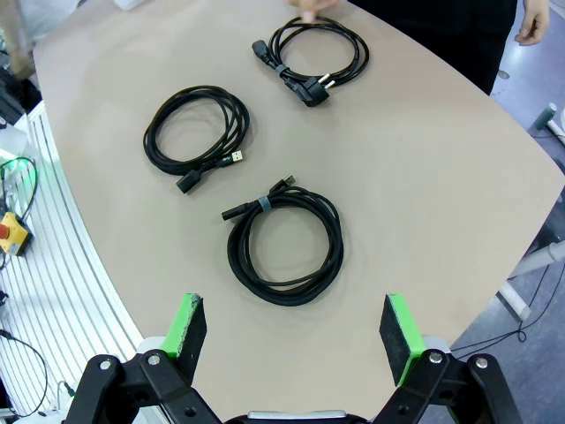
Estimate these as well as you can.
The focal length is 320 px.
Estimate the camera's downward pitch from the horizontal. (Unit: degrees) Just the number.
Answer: 69
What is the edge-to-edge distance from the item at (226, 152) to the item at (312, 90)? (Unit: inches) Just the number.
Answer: 2.6
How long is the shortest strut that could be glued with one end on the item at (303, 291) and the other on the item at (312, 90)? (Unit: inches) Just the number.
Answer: 4.1
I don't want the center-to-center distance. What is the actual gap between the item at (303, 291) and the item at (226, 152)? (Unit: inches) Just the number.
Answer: 2.3
